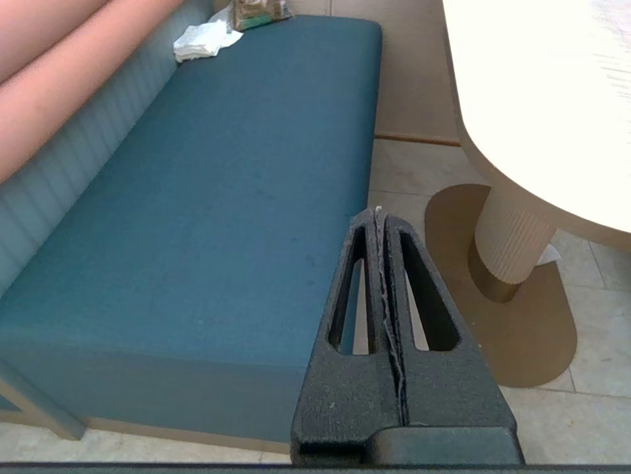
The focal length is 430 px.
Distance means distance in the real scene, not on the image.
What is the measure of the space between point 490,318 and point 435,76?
0.95 metres

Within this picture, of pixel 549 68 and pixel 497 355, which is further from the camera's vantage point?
pixel 497 355

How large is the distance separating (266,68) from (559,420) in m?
1.18

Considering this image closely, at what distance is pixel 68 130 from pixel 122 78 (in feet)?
0.76

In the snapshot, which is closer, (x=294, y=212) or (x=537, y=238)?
(x=294, y=212)

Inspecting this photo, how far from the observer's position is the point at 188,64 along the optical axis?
1.18 m

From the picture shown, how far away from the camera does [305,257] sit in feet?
2.32

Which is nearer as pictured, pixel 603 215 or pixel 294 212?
pixel 603 215

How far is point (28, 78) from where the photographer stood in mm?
634

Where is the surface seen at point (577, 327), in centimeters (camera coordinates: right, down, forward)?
(77.0, 26.5, 122.1)

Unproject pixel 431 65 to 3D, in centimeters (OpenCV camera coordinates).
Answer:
(44.0, -64.6, 161.5)

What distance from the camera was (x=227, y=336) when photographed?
24.04 inches

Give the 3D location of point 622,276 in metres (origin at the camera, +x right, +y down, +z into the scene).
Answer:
(0.992, 0.129, 1.338)

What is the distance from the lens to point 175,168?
0.87 m

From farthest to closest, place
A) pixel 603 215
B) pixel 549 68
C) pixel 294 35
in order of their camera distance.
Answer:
pixel 294 35, pixel 549 68, pixel 603 215

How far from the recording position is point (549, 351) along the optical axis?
116.0 centimetres

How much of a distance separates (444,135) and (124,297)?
60.31 inches

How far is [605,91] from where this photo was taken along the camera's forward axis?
0.49m

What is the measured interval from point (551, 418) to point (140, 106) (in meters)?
1.26

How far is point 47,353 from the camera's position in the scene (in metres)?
0.64

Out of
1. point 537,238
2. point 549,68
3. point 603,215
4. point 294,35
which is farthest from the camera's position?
point 294,35

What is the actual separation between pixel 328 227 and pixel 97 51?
48.7cm

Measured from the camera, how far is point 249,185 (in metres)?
0.83
